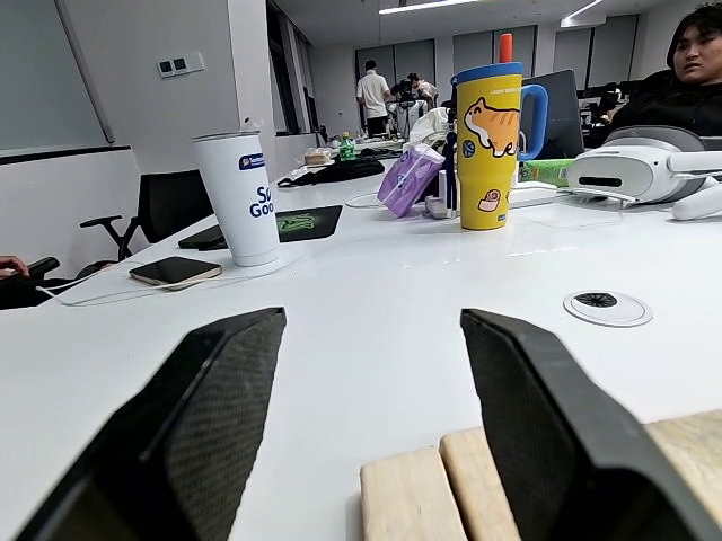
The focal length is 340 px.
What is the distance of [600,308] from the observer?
0.889ft

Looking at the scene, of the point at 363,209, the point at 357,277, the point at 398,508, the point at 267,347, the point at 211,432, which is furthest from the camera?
the point at 363,209

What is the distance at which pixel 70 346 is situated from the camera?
12.53 inches

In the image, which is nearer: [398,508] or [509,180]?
[398,508]

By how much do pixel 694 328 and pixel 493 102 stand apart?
340 millimetres

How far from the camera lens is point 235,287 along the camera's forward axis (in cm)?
41.1

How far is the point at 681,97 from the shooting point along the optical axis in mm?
1124

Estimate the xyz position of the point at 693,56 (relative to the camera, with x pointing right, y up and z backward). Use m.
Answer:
(1.016, 0.746, -1.038)

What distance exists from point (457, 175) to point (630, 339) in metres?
0.347

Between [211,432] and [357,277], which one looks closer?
[211,432]

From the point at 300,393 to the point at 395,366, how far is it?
0.066 metres

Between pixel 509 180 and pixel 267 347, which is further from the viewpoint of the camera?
pixel 509 180

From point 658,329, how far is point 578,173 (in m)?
0.421

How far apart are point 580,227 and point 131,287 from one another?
604mm

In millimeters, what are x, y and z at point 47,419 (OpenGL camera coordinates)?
(-215, -84, -227)

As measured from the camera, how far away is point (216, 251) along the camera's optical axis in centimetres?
57.0

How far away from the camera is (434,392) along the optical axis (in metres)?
0.210

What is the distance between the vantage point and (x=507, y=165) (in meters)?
0.471

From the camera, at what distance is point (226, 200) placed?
0.441 m

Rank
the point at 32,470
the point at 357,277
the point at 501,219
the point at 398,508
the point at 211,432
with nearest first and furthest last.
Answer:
the point at 211,432, the point at 398,508, the point at 32,470, the point at 357,277, the point at 501,219

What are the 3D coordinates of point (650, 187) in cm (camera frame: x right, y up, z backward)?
(39.6, 15.1, -48.1)

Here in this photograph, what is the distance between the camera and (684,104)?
3.665 ft

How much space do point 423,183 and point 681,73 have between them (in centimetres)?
116.7
